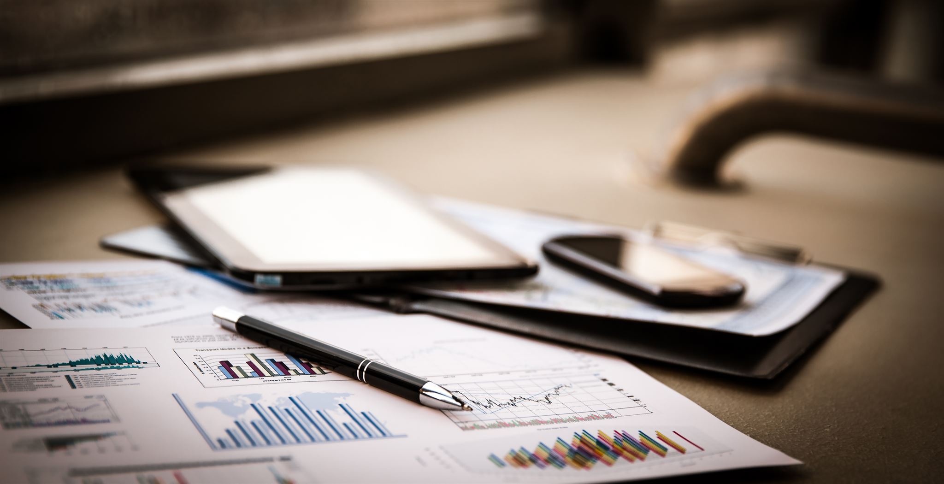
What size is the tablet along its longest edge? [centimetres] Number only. 19.0
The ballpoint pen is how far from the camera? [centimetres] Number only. 43.4
